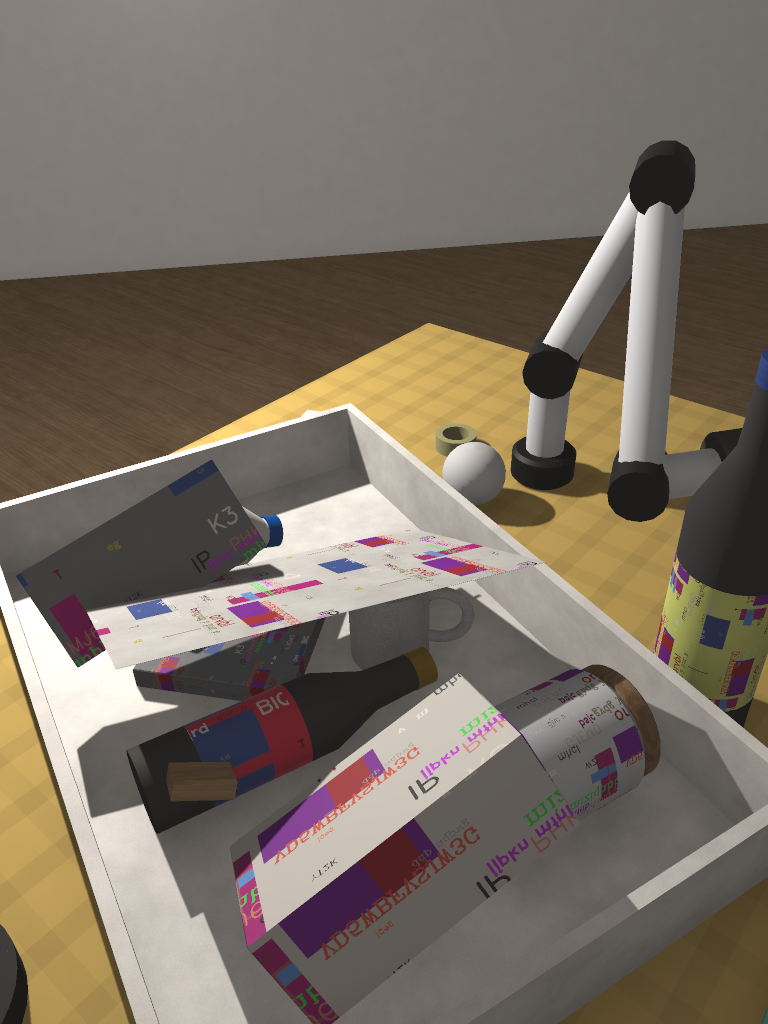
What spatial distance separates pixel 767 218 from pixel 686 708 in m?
4.143

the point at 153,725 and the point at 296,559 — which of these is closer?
the point at 153,725

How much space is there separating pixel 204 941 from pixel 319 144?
11.570 feet

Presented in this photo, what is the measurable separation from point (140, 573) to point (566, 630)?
0.340 m

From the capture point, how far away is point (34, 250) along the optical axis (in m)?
3.602

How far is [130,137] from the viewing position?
3421mm

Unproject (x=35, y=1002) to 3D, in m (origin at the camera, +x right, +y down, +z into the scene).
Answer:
(-0.204, 0.288, 0.500)

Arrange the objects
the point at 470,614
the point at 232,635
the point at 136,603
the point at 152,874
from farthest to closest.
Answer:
the point at 470,614 > the point at 136,603 > the point at 152,874 > the point at 232,635

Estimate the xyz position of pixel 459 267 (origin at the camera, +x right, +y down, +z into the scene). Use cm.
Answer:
(32.5, -105.2, 366.6)

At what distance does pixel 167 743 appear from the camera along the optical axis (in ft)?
1.889

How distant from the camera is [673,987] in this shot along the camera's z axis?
49.9 centimetres

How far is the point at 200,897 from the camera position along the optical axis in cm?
54.8

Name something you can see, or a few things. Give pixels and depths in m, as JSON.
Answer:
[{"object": "bottle", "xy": [273, 731], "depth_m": 0.590}, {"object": "box", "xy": [143, 556], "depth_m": 0.653}]

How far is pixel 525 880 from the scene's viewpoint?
1.815ft

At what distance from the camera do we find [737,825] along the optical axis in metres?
0.502

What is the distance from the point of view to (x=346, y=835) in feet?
1.422

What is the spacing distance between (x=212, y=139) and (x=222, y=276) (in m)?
0.539

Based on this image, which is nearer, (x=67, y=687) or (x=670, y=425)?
(x=67, y=687)
